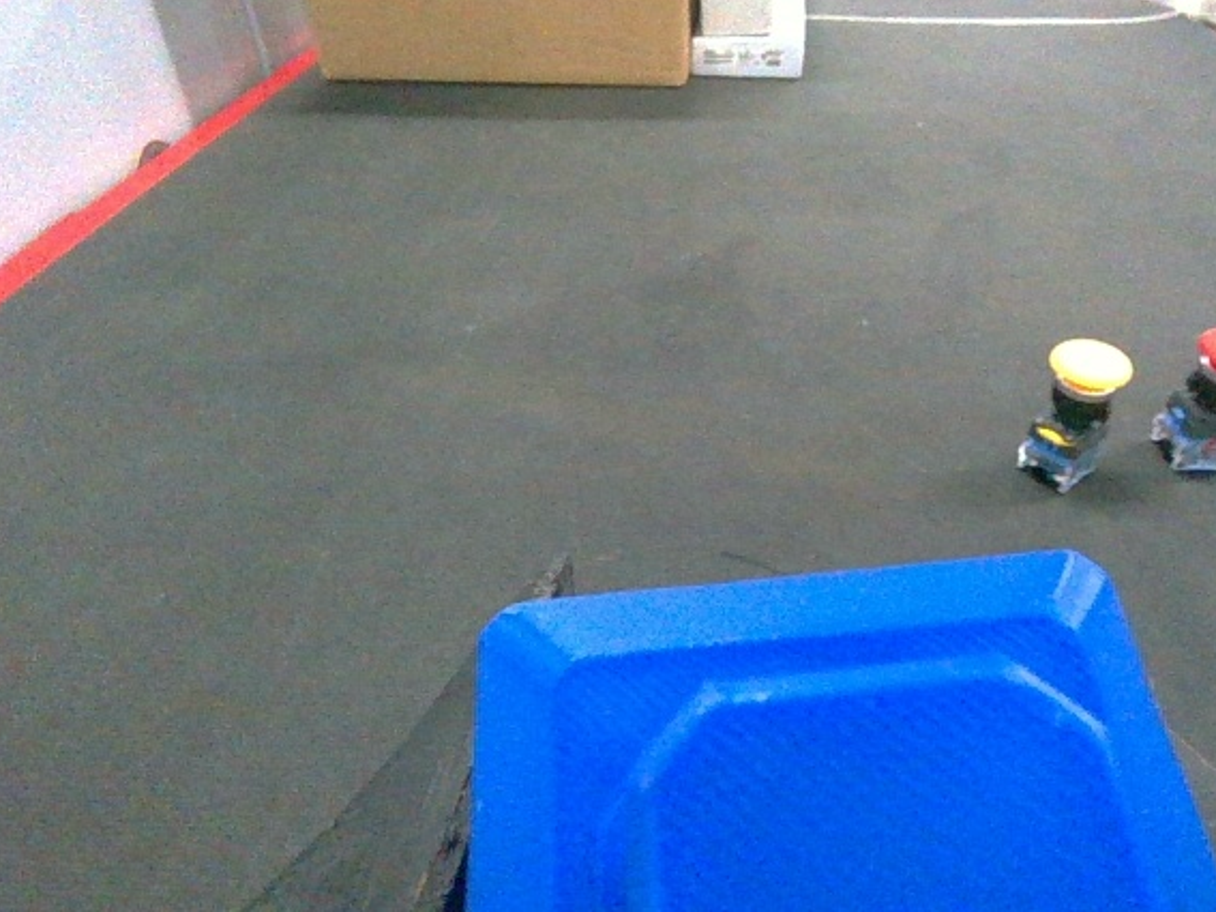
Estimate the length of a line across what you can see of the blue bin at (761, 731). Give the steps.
Physical span ≈ 5.0 cm
Opposite edges: (477, 731), (1163, 731)
Span in pixels = 1163 − 477 = 686 px
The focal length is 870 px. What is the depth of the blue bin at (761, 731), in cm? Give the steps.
Distance = focal length × physical span / span in pixels = 870 × 5.0 / 686 = 6.3 cm
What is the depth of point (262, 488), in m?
0.494
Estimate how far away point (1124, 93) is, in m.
1.061
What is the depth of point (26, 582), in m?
0.437
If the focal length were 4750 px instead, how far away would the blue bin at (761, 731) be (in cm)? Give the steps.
Distance = focal length × physical span / span in pixels = 4750 × 5.0 / 686 = 34.6 cm
